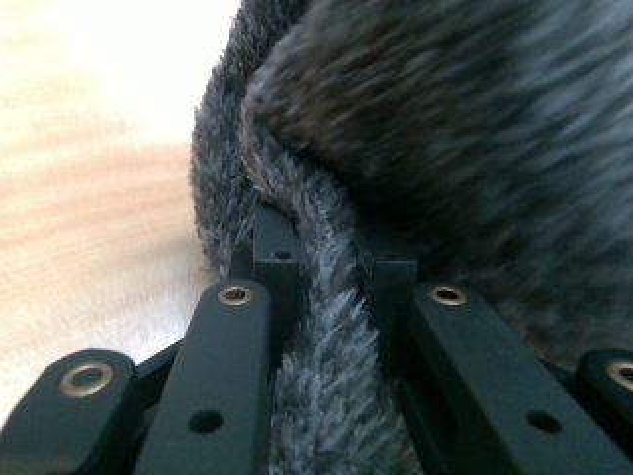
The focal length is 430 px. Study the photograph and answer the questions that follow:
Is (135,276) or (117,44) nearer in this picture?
(135,276)

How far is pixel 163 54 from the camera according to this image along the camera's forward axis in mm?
214

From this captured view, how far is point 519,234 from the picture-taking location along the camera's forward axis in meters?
0.081

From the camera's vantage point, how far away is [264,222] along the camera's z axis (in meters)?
0.095

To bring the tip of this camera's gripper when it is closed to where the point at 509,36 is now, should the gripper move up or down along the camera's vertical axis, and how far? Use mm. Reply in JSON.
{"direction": "up", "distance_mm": 30}

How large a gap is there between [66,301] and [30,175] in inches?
2.33

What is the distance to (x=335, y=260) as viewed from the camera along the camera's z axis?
0.087m

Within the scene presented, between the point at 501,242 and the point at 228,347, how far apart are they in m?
0.054

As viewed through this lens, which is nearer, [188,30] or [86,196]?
[86,196]

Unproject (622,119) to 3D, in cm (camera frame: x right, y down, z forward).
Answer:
(4.9, -1.9, 7.1)

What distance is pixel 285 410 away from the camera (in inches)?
3.09

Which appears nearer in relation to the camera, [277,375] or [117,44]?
[277,375]

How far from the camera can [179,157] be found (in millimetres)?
181

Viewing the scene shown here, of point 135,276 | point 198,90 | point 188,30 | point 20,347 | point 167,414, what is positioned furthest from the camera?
point 188,30

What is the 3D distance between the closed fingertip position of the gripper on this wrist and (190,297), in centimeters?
6.5

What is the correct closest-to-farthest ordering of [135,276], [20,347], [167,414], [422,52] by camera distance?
[167,414] < [422,52] < [20,347] < [135,276]

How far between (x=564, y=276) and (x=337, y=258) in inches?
1.63

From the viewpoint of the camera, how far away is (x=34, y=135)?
0.565 feet

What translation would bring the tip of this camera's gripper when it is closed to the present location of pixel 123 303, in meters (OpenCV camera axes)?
(-0.064, 0.027, 0.035)

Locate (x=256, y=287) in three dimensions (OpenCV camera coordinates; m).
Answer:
(-0.011, 0.009, 0.078)

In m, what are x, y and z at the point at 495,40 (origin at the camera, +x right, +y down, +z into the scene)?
(0.029, -0.032, 0.072)

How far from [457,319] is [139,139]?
6.27 inches

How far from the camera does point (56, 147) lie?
0.562 feet

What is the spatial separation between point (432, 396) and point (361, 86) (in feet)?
0.187

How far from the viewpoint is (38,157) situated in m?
0.167

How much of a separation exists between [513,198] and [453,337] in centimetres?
2.9

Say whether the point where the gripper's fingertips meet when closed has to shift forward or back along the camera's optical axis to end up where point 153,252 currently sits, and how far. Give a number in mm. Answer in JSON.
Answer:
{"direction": "forward", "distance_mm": 48}
